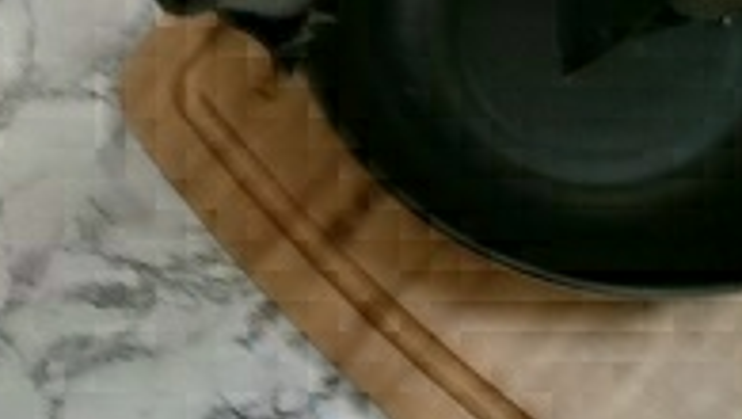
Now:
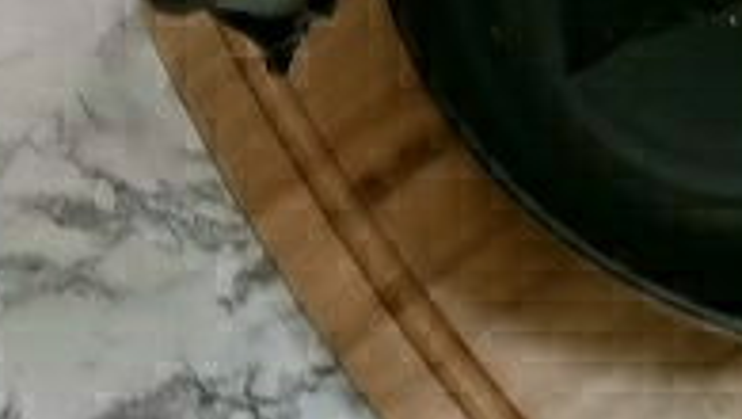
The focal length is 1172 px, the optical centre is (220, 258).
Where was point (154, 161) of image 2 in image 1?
[163, 241]
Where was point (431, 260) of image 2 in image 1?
[402, 269]
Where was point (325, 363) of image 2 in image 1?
[331, 375]
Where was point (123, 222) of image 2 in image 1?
[148, 295]
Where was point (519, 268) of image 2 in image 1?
[467, 270]
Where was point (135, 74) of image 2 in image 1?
[133, 174]
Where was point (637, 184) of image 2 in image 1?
[545, 187]
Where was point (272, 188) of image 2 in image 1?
[260, 244]
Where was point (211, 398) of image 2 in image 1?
out of view
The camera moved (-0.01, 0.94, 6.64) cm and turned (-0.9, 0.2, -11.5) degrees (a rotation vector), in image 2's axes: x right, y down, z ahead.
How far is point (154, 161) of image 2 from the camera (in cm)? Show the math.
Match in image 1: (163, 241)
Lens distortion: small
Without the rotation = (163, 241) rotated by (0.9, -0.2, 11.5) degrees = (165, 211)
Shift in y = 211 − 161 = 50 px
Pixels from centre = 211 − 258 = -47 px
Depth = (focal length × move down − pixels from centre × move ahead) ÷ shift = (1172 × 0.94 − (-47) × 6.64) ÷ 50 = (1101.68 − (-312.08)) ÷ 50 = 1413.76 ÷ 50 = 28.3 cm
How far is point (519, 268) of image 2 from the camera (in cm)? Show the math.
Match in image 1: (467, 270)
Lens distortion: small
Without the rotation = (467, 270) rotated by (0.9, -0.2, 11.5) degrees = (457, 300)
Shift in x = 457 − 519 = -62 px
Pixels from centre = 457 − 220 = 237 px
Depth = (focal length × move right − pixels from centre × move ahead) ÷ shift = (1172 × (-0.01) − 237 × 6.64) ÷ (-62) = (-11.72 − 1573.68) ÷ (-62) = -1585.4 ÷ (-62) = 25.6 cm
